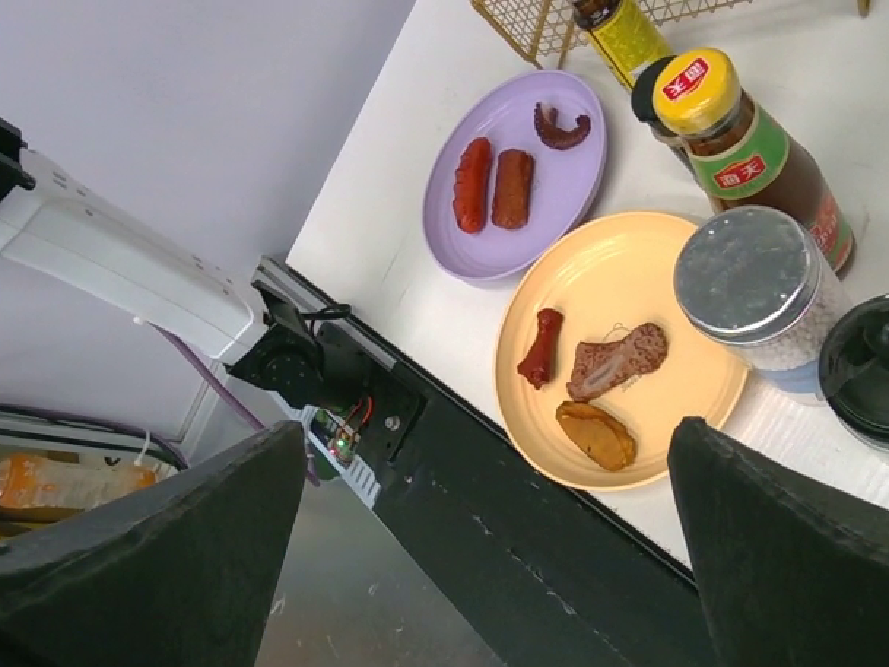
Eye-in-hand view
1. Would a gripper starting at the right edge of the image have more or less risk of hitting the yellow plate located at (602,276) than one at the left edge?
more
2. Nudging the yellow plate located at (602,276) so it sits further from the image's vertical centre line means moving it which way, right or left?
right
